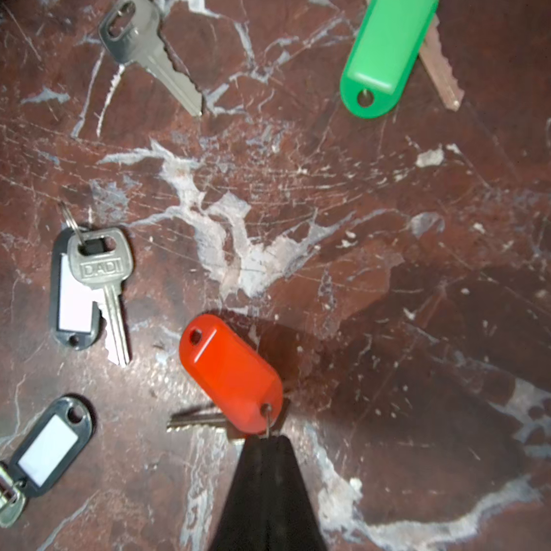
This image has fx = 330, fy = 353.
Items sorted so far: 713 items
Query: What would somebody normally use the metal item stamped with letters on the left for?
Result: It is normally used to open and close a lock.
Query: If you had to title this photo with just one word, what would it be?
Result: Keys
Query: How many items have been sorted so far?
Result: So far, 713 items have been sorted.
Query: Looking at the picture, what's the actual width of the orange-red tag at (231,372)?
Result: 0.9 in
Query: how long is the thing, the orange-red tag at (231,372)
Result: 1.7 in
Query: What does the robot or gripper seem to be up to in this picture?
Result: picking up tagged keys
